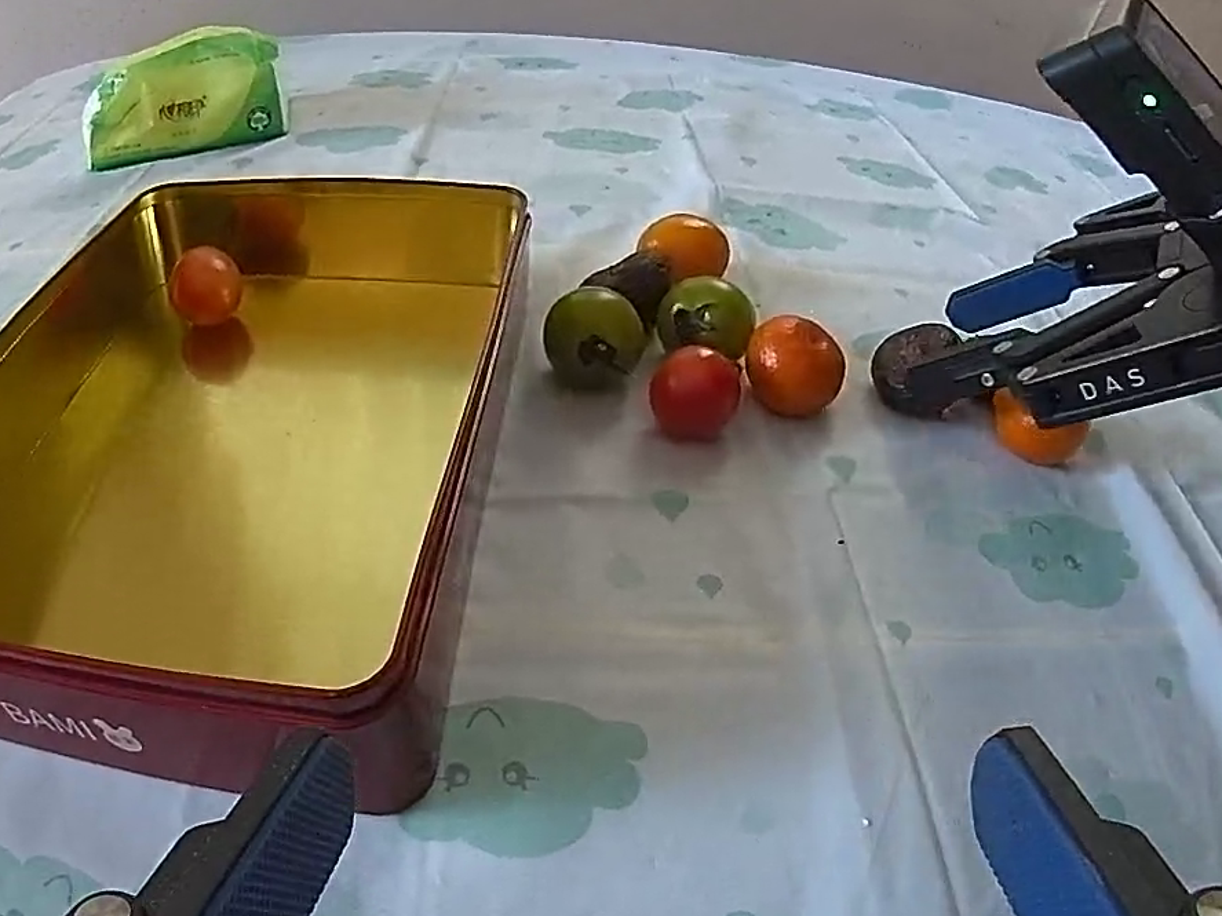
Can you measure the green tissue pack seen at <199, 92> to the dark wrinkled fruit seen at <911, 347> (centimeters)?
44.3 centimeters

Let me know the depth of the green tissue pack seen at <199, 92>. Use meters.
0.424 meters

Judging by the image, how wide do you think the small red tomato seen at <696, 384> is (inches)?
1.2 inches

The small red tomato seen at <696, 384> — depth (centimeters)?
28.1 centimeters

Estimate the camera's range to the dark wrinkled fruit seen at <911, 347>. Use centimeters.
31.8 centimeters

